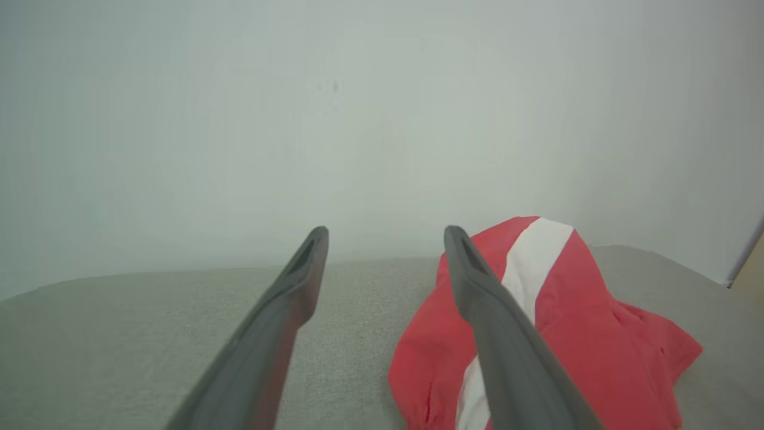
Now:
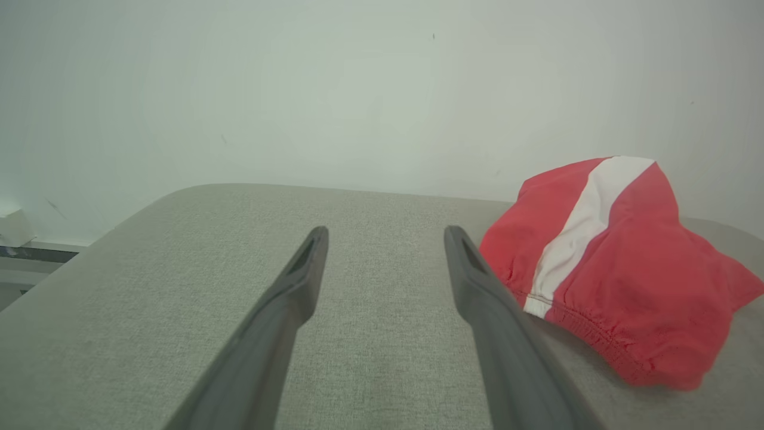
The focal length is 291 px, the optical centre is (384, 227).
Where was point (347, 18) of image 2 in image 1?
[225, 66]
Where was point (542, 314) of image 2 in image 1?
out of view
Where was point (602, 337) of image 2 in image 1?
out of view
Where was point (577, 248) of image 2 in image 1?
hidden
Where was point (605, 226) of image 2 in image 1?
hidden
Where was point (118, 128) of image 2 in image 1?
out of view
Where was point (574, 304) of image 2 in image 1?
out of view
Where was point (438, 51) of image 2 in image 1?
[336, 101]
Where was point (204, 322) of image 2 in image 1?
out of view
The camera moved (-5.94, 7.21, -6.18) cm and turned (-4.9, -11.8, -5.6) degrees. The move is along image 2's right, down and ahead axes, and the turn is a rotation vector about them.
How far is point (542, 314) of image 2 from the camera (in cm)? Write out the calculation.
Same point in image 1: out of view, so can't triangulate
Depth ≈ 23.6 cm
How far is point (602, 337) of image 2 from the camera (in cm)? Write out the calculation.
Same point in image 1: out of view, so can't triangulate
Depth ≈ 21.3 cm
